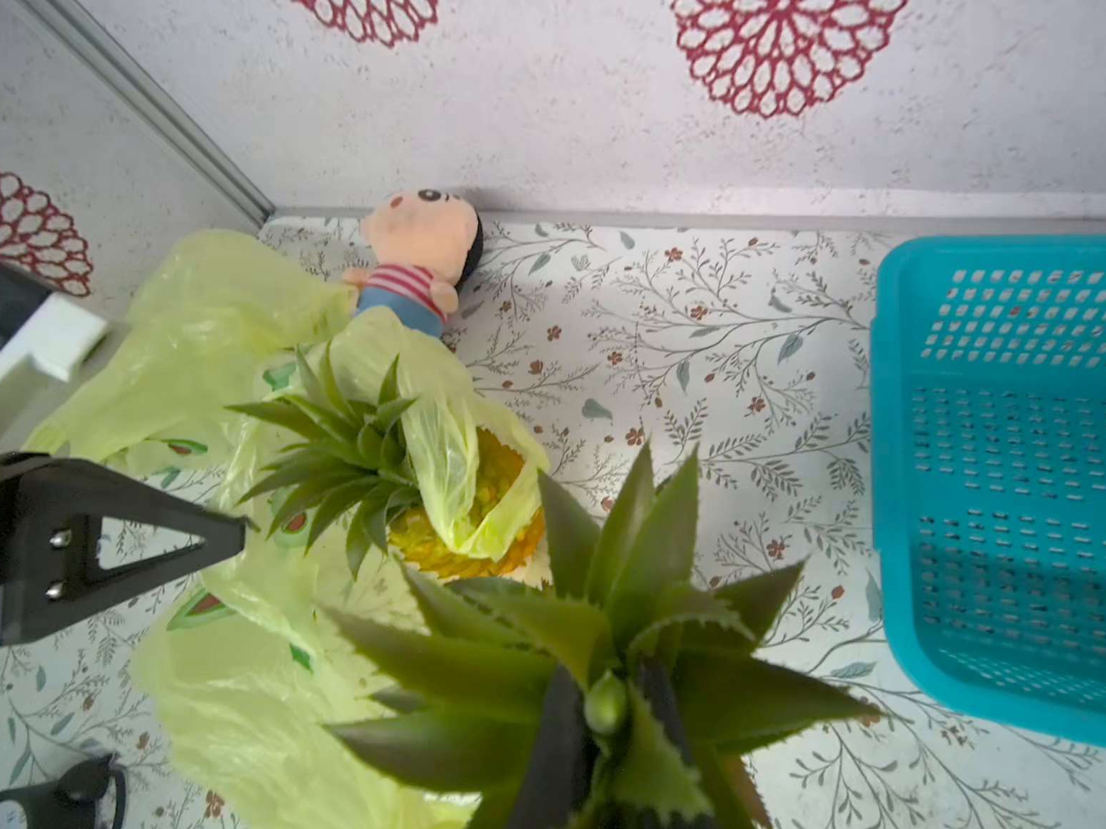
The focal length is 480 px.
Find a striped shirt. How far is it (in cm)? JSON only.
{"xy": [400, 279], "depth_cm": 46.6}
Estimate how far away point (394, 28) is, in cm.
45.6
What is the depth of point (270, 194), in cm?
71.2
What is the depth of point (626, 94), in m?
0.455
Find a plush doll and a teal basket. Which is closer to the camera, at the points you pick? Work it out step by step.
Plush doll: pixel (424, 232), depth ≈ 47.1 cm
Teal basket: pixel (1087, 581), depth ≈ 30.8 cm
Comparison: 30.8 < 47.1
Closer: teal basket
